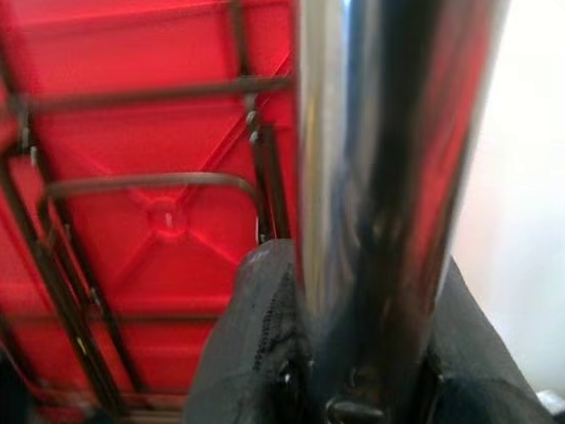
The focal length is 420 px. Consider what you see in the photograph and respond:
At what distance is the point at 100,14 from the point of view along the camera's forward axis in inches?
21.23

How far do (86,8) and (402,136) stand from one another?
610mm

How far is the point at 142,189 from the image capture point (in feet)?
2.170

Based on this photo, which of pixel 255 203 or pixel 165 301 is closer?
pixel 255 203

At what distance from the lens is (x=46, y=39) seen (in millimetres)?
563

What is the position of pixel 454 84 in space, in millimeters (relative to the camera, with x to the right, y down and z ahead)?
(21, -15, 50)

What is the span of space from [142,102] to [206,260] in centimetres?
28.1

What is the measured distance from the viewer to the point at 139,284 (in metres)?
0.768

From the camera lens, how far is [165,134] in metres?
0.612

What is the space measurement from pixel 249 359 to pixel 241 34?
0.535 m

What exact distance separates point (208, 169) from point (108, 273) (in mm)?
302

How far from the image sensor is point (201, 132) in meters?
0.604

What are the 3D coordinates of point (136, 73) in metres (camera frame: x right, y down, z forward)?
(-0.201, -0.191, 0.573)

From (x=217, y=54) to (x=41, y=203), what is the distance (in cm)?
36.5

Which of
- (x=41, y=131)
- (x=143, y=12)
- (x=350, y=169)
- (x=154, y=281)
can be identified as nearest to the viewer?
(x=350, y=169)

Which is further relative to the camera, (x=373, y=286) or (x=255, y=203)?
(x=255, y=203)

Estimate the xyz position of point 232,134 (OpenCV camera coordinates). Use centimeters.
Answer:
(-7.3, -11.2, 59.9)

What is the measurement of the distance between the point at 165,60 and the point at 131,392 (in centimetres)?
70.8

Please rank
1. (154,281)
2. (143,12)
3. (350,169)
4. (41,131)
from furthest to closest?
(154,281), (41,131), (143,12), (350,169)

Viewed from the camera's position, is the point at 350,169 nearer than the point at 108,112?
Yes

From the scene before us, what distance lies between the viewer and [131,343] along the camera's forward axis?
847 millimetres

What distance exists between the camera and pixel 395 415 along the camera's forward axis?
0.210ft

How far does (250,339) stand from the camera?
0.065 metres
